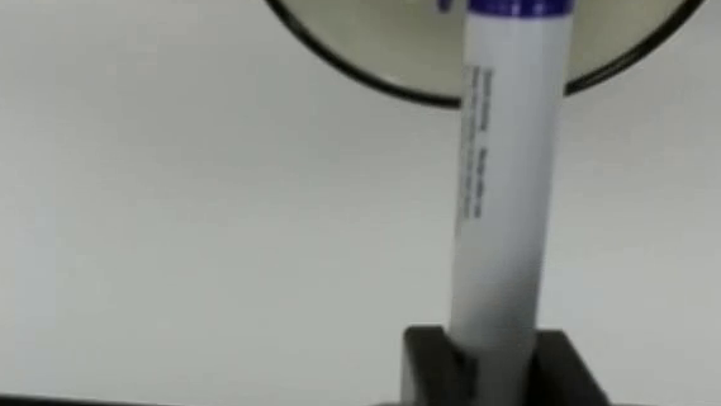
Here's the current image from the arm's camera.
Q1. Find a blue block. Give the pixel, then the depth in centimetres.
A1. not in this picture

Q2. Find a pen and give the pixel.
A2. (513, 126)

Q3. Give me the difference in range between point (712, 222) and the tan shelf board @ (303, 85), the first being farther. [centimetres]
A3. no tan shelf board in view

